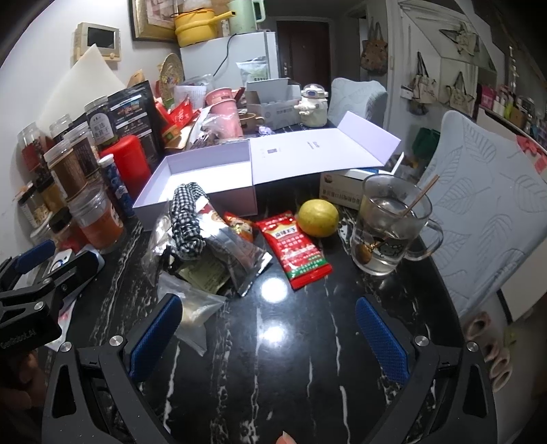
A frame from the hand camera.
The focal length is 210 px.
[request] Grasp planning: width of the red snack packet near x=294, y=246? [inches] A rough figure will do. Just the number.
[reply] 2
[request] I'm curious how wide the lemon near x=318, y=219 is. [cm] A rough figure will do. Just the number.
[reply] 6
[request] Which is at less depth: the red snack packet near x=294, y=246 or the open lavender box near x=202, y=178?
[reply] red snack packet
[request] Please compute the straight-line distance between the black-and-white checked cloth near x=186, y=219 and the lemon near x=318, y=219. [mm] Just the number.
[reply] 166
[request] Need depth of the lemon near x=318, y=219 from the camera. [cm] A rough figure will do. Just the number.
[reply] 28
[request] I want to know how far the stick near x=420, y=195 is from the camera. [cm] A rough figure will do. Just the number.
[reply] 20
